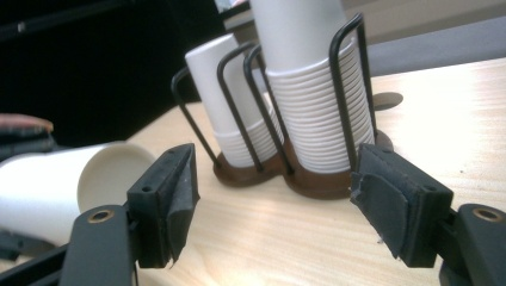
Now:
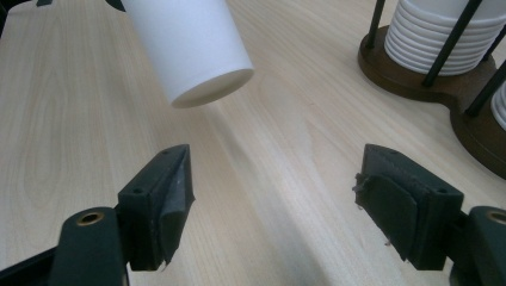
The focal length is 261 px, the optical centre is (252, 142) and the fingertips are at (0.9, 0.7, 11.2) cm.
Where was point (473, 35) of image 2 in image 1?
[255, 134]
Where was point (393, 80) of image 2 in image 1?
[243, 178]
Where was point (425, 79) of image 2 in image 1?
[257, 168]
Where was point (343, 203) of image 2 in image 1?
out of view
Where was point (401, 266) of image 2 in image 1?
out of view
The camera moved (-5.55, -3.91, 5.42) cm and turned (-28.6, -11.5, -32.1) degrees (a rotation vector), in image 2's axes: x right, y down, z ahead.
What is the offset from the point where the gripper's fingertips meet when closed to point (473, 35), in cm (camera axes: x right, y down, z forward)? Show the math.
Same point in image 1: (255, 134)
Lens distortion: small
Without the rotation = (255, 134) rotated by (28.6, 11.5, 32.1) degrees = (356, 15)
Disparity in x = 356 - 473 = -117 px
Pixels from centre = 356 - 252 = 104 px
Depth = (focal length · move right - pixels from centre · move ahead) / disparity = (261 · (-5.55) - 104 · 5.42) / (-117) = (-1448.55 - 563.68) / (-117) = -2012.23 / (-117) = 17.2 cm
Right of the camera ≈ 14.7 cm
Down from the camera ≈ -7.2 cm
Offset = (right, down, depth) - fingertips = (14.7, -7.2, 17.2) - (0.9, 0.7, 11.2) = (13.8, -7.9, 6.0) cm
Between the fingers? no
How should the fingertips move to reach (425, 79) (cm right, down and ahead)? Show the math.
Same point in image 1: (257, 168)
Lens distortion: small
Without the rotation = (257, 168) rotated by (28.6, 11.5, 32.1) degrees = (333, 52)
Disparity in x = 333 - 425 = -92 px
Pixels from centre = 333 - 252 = 81 px
Depth = (focal length · move right - pixels from centre · move ahead) / disparity = (261 · (-5.55) - 81 · 5.42) / (-92) = (-1448.55 - 439.02) / (-92) = -1887.57 / (-92) = 20.5 cm
Right of the camera ≈ 13.8 cm
Down from the camera ≈ -5.1 cm
Offset = (right, down, depth) - fingertips = (13.8, -5.1, 20.5) - (0.9, 0.7, 11.2) = (12.9, -5.8, 9.3) cm
Between the fingers? no
